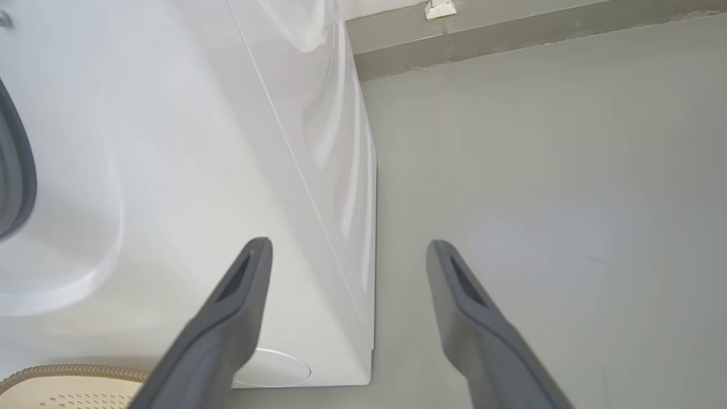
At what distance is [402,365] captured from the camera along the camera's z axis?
42.2cm

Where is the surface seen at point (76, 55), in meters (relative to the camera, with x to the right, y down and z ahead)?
(-0.120, -0.062, 0.153)

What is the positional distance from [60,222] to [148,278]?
73 mm

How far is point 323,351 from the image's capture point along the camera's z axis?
13.46 inches

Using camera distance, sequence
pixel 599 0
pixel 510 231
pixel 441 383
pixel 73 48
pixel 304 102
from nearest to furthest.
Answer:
pixel 73 48 → pixel 304 102 → pixel 441 383 → pixel 510 231 → pixel 599 0

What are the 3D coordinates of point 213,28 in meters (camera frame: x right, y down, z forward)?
(-0.064, -0.076, 0.161)

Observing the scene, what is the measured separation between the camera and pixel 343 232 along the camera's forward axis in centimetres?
35.7

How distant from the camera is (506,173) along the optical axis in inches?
22.23

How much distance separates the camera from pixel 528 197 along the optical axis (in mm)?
528

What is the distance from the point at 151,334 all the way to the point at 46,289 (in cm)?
9.6

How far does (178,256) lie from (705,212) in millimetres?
543

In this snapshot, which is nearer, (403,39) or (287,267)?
(287,267)

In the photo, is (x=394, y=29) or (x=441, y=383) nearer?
(x=441, y=383)

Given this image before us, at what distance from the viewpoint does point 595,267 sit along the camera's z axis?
441mm

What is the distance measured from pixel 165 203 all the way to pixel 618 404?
1.316ft

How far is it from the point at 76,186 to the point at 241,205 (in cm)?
11.6

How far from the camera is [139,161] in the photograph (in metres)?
0.19

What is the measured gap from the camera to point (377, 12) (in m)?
0.85

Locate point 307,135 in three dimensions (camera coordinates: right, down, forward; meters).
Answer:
(-0.039, -0.049, 0.279)

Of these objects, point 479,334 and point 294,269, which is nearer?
point 479,334

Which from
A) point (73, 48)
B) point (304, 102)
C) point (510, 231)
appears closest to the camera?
point (73, 48)

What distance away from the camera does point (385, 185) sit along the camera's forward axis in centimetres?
60.9

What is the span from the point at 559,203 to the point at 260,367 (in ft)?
1.32
